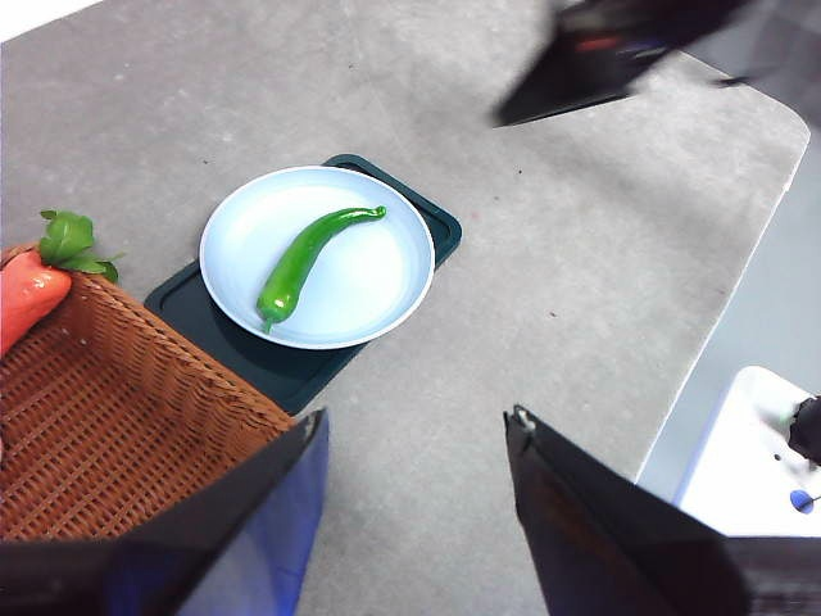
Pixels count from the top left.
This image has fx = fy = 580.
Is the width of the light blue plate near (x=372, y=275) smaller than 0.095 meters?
No
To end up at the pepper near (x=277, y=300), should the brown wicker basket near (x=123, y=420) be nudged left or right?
right
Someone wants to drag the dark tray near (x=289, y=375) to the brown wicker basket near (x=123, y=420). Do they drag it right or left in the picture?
left
